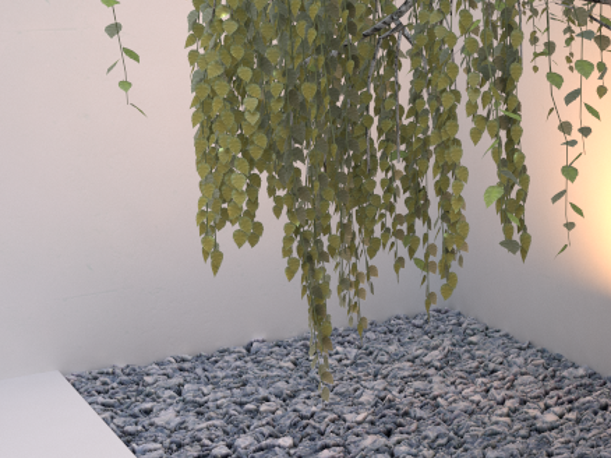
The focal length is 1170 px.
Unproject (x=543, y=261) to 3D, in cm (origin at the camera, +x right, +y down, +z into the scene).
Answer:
(81, 10, 424)

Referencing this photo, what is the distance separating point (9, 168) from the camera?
443 cm

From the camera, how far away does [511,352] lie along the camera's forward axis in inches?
169

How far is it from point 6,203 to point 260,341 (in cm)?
96

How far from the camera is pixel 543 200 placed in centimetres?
419

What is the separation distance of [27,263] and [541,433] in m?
1.93

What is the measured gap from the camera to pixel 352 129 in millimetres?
2019

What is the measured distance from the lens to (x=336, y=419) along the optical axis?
3804 mm

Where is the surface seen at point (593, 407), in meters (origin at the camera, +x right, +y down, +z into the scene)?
(0.86, 0.54, 3.62)

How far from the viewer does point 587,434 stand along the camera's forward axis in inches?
133

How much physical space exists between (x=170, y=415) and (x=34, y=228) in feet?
2.93

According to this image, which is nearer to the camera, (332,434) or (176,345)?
(332,434)

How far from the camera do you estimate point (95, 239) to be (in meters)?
4.55

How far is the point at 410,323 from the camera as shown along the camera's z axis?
16.0ft

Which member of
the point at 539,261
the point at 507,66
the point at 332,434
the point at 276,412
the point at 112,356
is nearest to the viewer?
the point at 507,66

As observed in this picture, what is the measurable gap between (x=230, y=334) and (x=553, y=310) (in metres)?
1.24

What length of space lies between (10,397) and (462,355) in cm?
146

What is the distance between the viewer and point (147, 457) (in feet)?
11.9

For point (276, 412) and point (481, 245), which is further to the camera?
point (481, 245)

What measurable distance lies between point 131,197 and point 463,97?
122 centimetres

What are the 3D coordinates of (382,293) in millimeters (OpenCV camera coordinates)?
(289, 254, 4934)

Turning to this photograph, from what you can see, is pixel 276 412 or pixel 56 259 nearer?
pixel 276 412

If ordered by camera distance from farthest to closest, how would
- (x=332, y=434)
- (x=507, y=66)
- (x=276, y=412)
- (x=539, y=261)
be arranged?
(x=539, y=261), (x=276, y=412), (x=332, y=434), (x=507, y=66)
